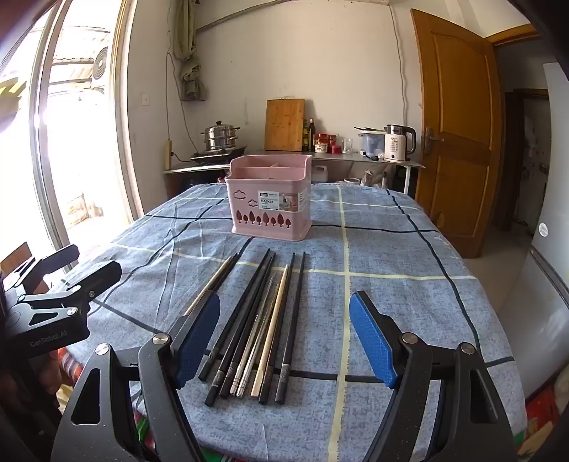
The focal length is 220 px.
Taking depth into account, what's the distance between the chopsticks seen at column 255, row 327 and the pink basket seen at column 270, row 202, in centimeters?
~21.8cm
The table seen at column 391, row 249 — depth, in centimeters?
~34.0cm
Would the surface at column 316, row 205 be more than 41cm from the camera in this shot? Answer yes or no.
yes
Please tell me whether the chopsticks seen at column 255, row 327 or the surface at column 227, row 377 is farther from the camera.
the chopsticks seen at column 255, row 327
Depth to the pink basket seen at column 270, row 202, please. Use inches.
~14.6in
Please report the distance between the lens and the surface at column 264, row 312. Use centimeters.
~23.9cm
